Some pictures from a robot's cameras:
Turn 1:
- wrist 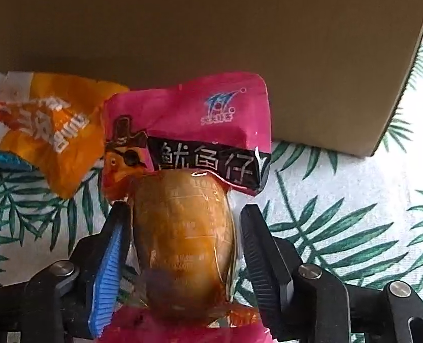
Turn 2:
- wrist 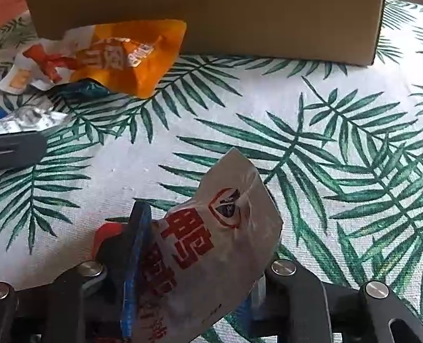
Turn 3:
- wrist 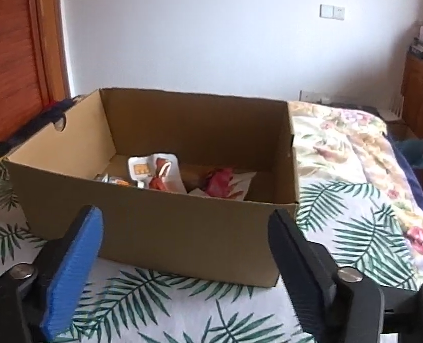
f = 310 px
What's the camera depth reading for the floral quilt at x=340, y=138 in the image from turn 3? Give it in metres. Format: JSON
{"estimate_m": 1.095}

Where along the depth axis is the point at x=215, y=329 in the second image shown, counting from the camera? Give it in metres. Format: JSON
{"estimate_m": 0.099}

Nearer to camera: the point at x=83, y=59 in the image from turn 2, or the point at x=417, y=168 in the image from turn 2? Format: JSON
{"estimate": "point at x=417, y=168 in the image from turn 2"}

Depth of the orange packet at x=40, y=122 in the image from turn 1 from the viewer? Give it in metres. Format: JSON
{"estimate_m": 0.151}

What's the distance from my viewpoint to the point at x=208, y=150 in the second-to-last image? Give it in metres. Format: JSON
{"estimate_m": 0.160}

